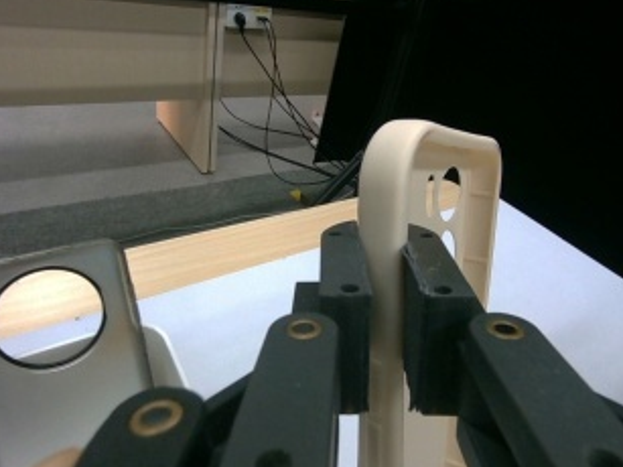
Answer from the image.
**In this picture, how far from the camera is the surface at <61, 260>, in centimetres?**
23.4 cm

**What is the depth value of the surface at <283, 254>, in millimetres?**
516 mm

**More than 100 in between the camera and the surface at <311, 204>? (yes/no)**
no

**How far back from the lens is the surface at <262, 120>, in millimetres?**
2362 mm

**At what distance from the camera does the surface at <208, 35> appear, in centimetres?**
152.1 cm

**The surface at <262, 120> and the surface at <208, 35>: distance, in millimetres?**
850 mm

